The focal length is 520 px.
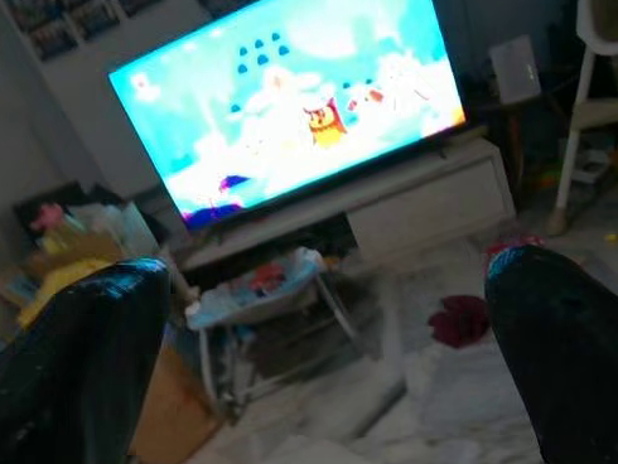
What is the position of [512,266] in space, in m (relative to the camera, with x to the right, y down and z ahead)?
(0.035, 0.006, 0.089)

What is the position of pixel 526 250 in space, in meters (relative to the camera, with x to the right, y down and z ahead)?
(0.039, 0.003, 0.092)

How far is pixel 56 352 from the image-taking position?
6.4 centimetres

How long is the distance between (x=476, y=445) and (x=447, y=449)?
5.9cm

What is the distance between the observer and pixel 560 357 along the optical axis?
0.247 feet

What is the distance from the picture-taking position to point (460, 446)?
3.411 feet

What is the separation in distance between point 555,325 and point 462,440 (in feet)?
3.60

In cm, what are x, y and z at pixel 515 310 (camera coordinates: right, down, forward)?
(3.5, 1.3, 8.7)

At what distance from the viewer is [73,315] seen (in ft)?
0.23

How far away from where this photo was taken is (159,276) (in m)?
0.09

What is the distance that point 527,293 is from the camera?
84 millimetres

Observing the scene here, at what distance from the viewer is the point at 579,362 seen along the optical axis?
0.233ft

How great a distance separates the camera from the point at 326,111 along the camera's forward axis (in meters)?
1.80

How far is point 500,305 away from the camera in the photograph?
0.09 m
